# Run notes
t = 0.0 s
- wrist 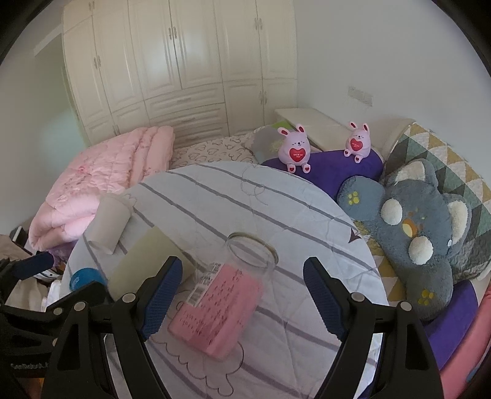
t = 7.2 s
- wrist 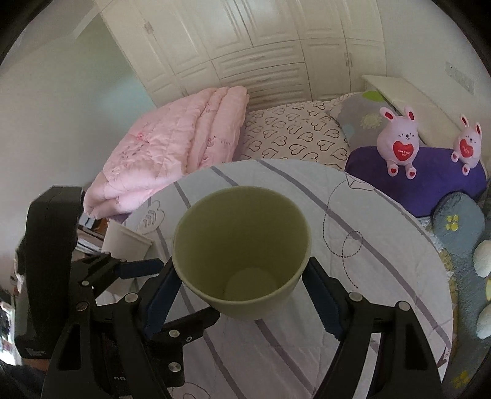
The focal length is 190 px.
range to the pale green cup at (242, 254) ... 16.0 cm
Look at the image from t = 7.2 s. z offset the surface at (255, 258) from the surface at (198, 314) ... 4.3 cm
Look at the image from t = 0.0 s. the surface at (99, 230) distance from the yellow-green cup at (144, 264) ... 13.3 cm
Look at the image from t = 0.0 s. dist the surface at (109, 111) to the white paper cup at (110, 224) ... 185.2 cm
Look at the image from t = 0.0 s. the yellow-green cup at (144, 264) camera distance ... 18.1 cm
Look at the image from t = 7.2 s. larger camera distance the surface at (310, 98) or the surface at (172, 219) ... the surface at (310, 98)
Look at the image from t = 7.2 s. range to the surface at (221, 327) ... 15.8 cm
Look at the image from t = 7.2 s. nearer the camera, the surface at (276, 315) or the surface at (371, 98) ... the surface at (276, 315)
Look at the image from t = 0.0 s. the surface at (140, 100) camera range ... 138.5 cm
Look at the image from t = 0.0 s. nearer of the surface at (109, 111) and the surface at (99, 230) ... the surface at (99, 230)
